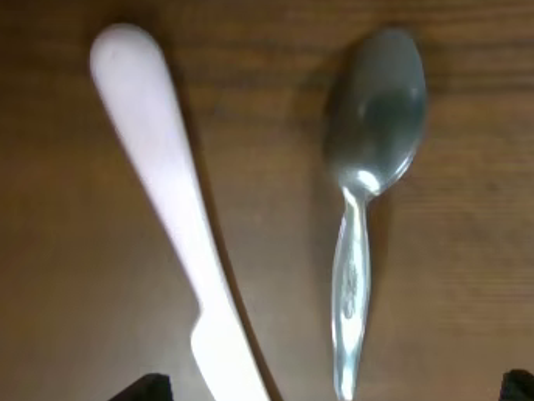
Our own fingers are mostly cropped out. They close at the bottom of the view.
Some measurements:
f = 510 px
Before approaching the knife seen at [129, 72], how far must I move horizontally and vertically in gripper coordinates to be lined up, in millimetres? 62 to the left and 46 up
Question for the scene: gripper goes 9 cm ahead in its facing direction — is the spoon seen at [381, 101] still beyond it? No
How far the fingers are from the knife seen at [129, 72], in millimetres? 114
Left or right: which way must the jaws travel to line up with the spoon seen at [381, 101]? right
